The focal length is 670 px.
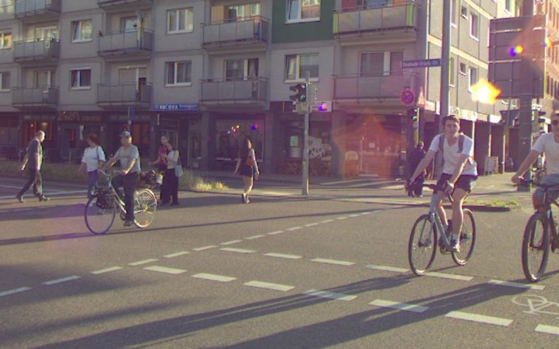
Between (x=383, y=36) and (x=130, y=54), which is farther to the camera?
(x=130, y=54)

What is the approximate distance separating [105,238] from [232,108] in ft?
87.1

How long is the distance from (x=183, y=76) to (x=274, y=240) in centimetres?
2729

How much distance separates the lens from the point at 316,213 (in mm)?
14059

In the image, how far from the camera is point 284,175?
30870 mm

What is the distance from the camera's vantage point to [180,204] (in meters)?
15.4

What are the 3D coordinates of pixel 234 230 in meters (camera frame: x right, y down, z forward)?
(-0.76, 0.88, 11.20)

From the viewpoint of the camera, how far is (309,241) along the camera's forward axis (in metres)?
10.2

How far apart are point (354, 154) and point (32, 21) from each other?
22728mm

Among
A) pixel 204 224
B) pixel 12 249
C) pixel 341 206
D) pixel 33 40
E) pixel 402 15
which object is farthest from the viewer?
pixel 33 40

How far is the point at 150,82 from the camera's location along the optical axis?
3703cm

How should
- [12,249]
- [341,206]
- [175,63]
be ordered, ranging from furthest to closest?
[175,63], [341,206], [12,249]

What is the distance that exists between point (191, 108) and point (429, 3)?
526 inches

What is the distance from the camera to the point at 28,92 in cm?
4046

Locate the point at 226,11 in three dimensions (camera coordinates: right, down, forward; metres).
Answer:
(-2.78, -8.20, 34.83)

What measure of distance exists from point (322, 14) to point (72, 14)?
16.7 meters

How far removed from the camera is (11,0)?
139ft

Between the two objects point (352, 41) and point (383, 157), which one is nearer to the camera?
point (352, 41)

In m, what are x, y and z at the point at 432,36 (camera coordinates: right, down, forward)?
(6.56, -5.78, 30.42)

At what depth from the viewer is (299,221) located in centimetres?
1273

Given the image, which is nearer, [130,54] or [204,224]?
[204,224]

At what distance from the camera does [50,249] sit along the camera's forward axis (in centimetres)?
892

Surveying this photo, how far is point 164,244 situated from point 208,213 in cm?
427
